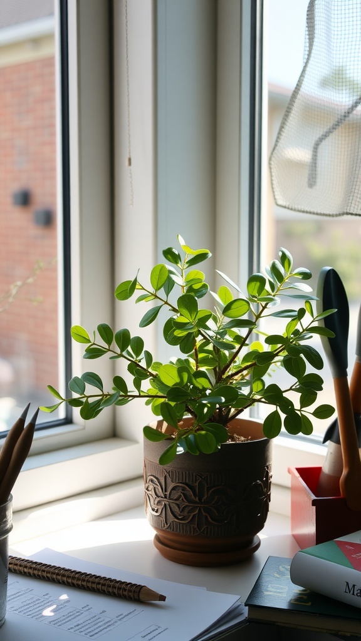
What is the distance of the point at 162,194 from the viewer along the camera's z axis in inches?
43.5

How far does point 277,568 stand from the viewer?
0.78 m

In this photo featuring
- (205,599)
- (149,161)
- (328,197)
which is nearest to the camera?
(205,599)

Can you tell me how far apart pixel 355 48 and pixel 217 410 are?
52 cm

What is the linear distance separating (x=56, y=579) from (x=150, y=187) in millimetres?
633

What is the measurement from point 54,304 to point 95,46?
0.46 m

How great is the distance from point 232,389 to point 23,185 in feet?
1.98

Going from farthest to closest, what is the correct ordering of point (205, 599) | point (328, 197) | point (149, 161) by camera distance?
point (149, 161), point (328, 197), point (205, 599)

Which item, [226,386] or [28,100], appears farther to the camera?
[28,100]

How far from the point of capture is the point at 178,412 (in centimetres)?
76

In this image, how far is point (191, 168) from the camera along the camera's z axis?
116cm

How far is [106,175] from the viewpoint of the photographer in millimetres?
1162

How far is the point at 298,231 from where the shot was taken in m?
1.18

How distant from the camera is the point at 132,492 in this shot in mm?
1111

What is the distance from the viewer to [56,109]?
114 centimetres

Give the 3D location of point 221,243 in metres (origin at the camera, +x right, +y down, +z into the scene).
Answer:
(0.08, -0.15, 1.21)

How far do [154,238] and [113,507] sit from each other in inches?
18.1

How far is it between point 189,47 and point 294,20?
0.60ft

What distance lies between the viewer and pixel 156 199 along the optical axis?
43.2 inches

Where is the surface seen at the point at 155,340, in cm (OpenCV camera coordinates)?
(-4, 3, 110)

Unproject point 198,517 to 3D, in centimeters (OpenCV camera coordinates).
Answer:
(2, 25, 83)

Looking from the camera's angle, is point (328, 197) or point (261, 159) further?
point (261, 159)

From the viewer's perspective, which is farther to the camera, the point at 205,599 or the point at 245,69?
the point at 245,69
